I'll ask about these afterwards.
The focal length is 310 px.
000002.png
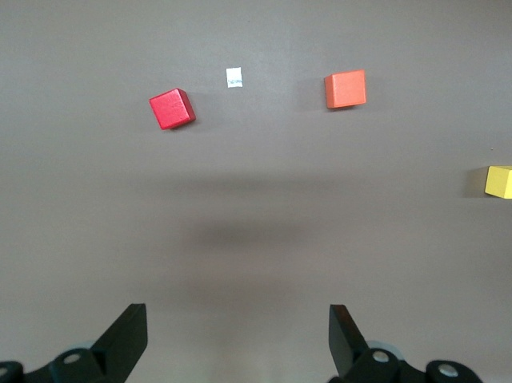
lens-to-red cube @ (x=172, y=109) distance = 18.6 inches.
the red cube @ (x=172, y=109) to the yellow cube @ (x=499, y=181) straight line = 22.0 inches.
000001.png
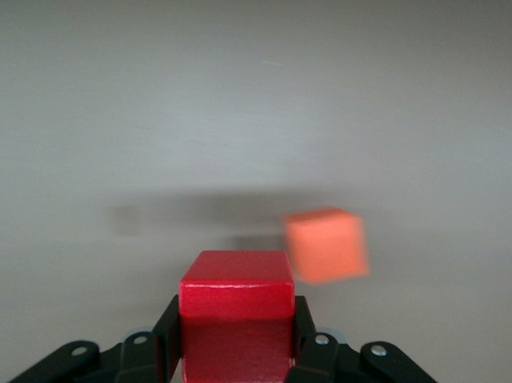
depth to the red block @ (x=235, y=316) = 5.4 inches.
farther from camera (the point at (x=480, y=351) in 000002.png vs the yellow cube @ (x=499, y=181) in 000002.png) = The point at (x=480, y=351) in 000002.png.
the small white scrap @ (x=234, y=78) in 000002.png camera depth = 19.9 inches.
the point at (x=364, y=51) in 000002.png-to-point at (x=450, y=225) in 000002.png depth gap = 3.1 inches.
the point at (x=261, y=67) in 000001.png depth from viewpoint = 11.0 inches.
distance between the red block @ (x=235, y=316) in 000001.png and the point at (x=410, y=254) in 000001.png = 9.1 inches.
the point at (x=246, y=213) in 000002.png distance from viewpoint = 22.1 inches.
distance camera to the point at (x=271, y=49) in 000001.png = 10.9 inches.
